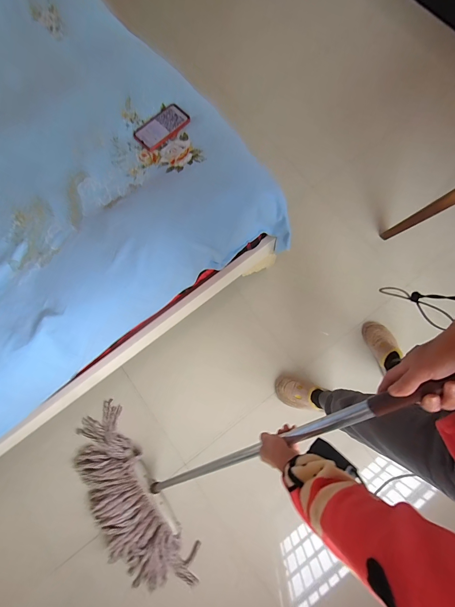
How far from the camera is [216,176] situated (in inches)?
31.67

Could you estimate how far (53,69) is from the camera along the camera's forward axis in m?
0.907

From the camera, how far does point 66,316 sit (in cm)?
74.9

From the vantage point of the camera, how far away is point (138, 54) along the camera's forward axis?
0.914 m

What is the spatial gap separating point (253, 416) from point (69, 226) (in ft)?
3.357

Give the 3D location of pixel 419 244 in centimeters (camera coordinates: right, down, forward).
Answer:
(83.7, -25.9, 126.0)

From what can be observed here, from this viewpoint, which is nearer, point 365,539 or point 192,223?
point 365,539

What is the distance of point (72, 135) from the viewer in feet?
2.685

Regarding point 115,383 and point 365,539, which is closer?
point 365,539

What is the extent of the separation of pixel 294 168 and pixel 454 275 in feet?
2.997

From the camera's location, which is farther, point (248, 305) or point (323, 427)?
point (248, 305)

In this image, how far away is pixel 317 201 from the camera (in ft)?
5.039

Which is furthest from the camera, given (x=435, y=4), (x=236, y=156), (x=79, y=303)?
(x=435, y=4)

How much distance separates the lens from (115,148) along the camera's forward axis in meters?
0.825

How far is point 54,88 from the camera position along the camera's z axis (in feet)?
2.901

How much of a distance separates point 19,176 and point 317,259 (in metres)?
1.276

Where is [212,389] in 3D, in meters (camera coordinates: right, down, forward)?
(-0.066, 0.387, 1.294)

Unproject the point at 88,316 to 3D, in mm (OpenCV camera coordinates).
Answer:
(-375, 35, 779)

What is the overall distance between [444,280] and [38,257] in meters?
1.549

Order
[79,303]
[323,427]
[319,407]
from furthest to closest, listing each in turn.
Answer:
[319,407] > [79,303] > [323,427]

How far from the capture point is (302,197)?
4.977 ft

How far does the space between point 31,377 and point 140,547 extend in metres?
0.836

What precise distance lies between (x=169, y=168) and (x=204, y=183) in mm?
119
